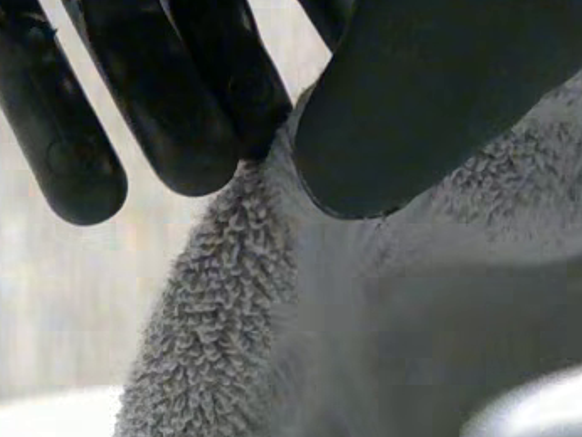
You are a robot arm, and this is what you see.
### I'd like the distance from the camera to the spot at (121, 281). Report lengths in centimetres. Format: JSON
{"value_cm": 62.0}

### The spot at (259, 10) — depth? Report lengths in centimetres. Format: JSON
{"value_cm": 60.4}

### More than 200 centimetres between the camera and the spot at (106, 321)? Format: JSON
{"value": false}

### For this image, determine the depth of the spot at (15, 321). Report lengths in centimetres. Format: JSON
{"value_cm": 61.2}

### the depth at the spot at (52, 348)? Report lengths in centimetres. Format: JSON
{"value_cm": 62.1}

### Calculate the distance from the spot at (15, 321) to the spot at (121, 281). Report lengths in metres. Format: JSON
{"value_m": 0.106}

